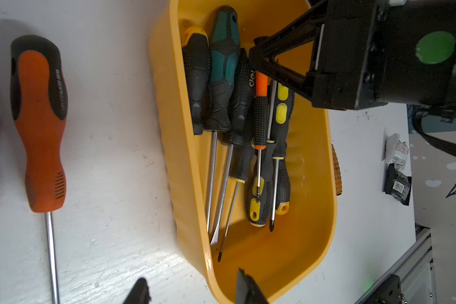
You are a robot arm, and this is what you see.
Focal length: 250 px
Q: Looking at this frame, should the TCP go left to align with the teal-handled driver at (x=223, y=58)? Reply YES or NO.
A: NO
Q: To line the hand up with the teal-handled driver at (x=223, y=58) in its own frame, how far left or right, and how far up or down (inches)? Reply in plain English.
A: The alignment correction needed for the teal-handled driver at (x=223, y=58) in the tool frame is 1.1 in to the right and 2.2 in up.
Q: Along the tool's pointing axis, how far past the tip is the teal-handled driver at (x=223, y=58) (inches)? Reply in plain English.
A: To be level with the teal-handled driver at (x=223, y=58), the gripper must still advance 6.3 in.
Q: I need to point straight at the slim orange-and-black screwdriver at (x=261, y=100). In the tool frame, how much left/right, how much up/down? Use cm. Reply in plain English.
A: The in-plane displacement from the gripper axis to the slim orange-and-black screwdriver at (x=261, y=100) amounts to 6.5 cm to the right and 2.1 cm up.
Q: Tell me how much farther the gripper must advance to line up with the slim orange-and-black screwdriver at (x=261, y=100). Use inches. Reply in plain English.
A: The forward offset of the slim orange-and-black screwdriver at (x=261, y=100) from the gripper's fingertips along the gripper's pointing direction is 6.4 in.
